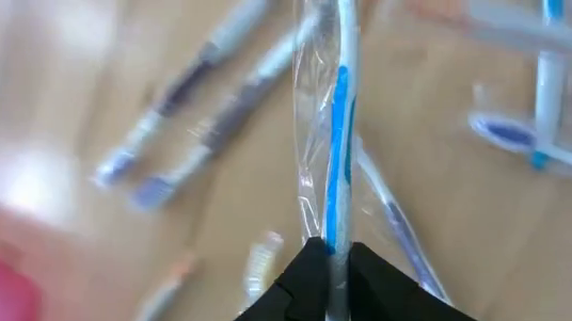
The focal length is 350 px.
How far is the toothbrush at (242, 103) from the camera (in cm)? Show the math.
Real size ~ 17.6 cm
Edges: (142, 208), (317, 25)
Size in the image = sqrt((317 - 142)**2 + (208 - 25)**2) = 253 px
Distance from the camera = focal length * real size / size in the image = 350 * 17.6 / 253 = 24.3 cm
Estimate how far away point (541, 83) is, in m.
0.180
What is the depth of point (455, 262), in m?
0.200
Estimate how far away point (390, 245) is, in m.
0.208
